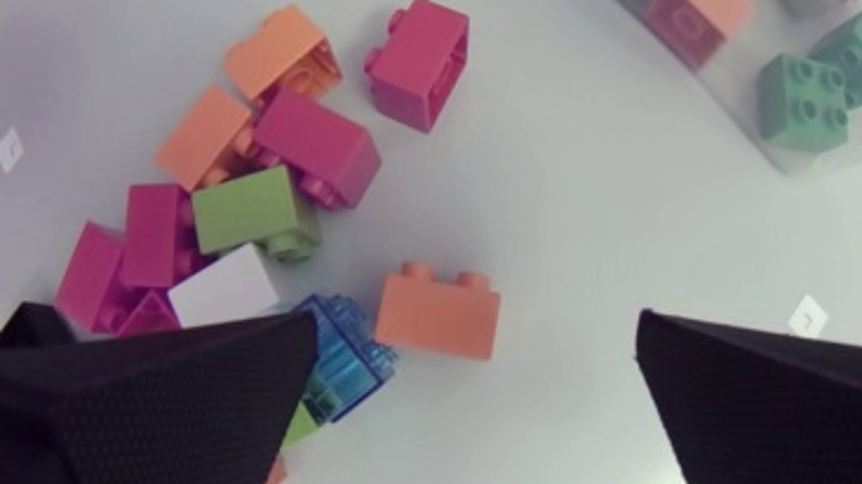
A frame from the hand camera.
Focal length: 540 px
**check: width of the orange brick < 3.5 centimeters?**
yes

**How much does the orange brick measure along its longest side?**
Probably 3.1 centimeters.

